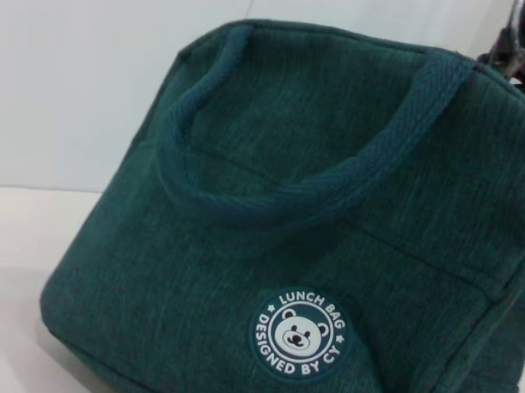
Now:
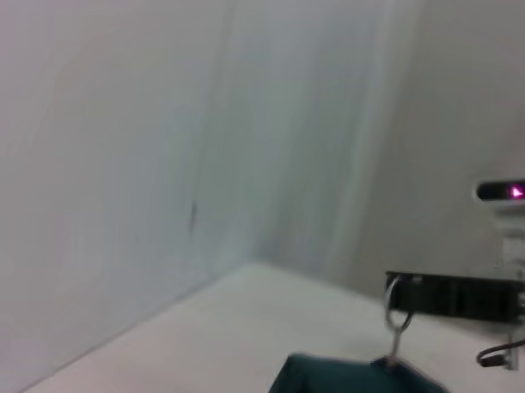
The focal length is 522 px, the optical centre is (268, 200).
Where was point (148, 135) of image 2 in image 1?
out of view
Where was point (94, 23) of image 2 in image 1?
out of view
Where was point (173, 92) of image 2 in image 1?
out of view
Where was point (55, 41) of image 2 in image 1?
out of view
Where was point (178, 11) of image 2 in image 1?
out of view
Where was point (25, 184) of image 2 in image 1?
out of view
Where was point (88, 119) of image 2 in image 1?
out of view
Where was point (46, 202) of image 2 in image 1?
out of view
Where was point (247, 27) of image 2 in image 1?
out of view
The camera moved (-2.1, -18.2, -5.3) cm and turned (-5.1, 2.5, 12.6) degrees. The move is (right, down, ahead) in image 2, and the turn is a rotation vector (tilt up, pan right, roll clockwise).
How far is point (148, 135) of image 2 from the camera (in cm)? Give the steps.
Match in image 1: out of view, so can't triangulate
Depth ≈ 53.4 cm
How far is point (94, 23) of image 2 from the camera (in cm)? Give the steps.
Match in image 1: out of view, so can't triangulate
Depth ≈ 43.0 cm
